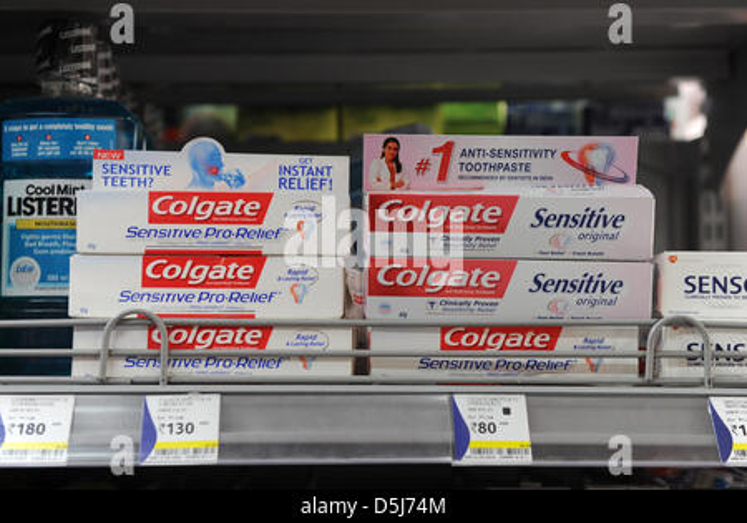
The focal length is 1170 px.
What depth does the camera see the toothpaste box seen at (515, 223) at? 30.7 inches
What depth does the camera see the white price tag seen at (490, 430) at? 29.1 inches
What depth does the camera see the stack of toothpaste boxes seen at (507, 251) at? 30.9 inches
